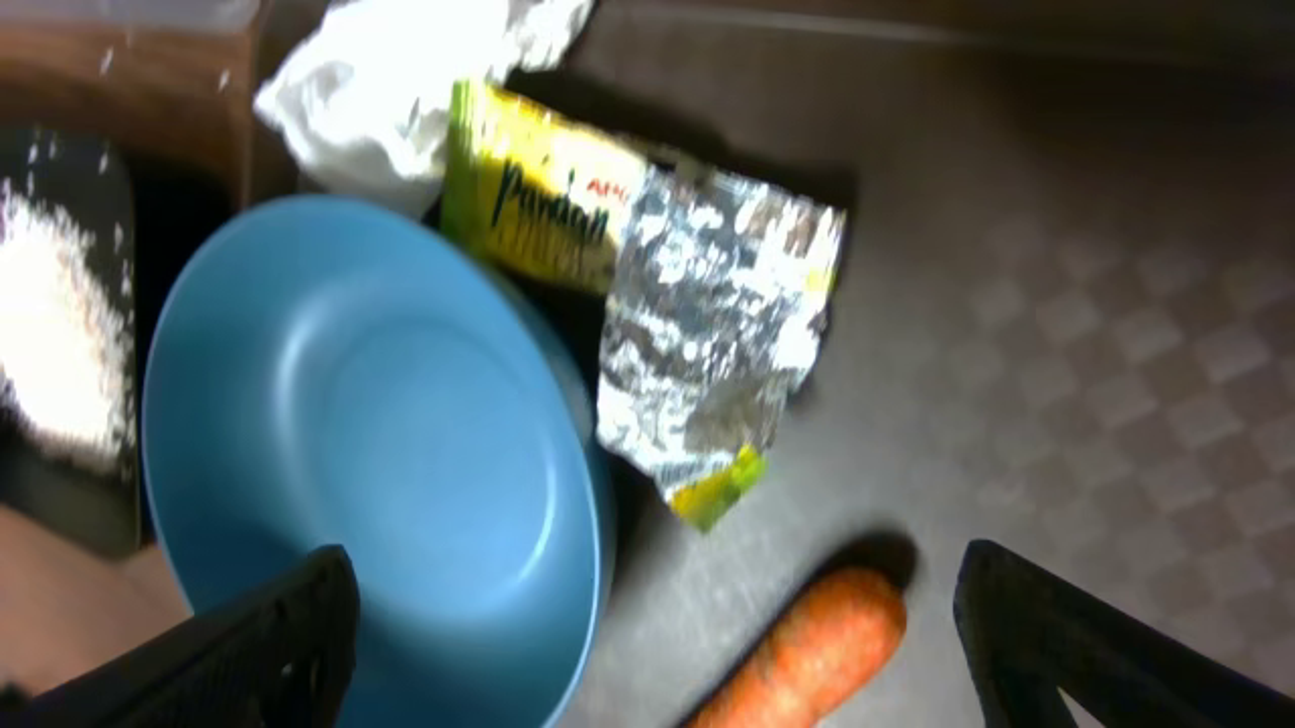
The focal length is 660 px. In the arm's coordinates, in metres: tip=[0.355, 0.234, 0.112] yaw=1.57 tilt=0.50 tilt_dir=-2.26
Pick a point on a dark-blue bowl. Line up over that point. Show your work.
Dark-blue bowl: at (367, 401)
Where the gripper would land: (777, 447)
Offset right in the picture ≈ -0.174 m
Offset up in the picture ≈ -0.004 m
Picture right, in the arm's axes = (cos(yaw), sin(yaw)) = (cos(1.57), sin(1.57)) = (0.001, 1.000)
Picture up, in the arm's axes = (-sin(yaw), cos(yaw)) = (-1.000, 0.001)
Move = offset right × picture right + offset up × picture up = -0.174 × (0.001, 1.000) + (-0.004) × (-1.000, 0.001) = (0.004, -0.174) m
Goal = tip + move = (0.355, 0.234) + (0.004, -0.174) = (0.359, 0.060) m
Length of the move = √(0.004² + (-0.174)²) = 0.174 m
Lined up to begin with (within 0.02 m)? 0.174 ≥ 0.02, so no
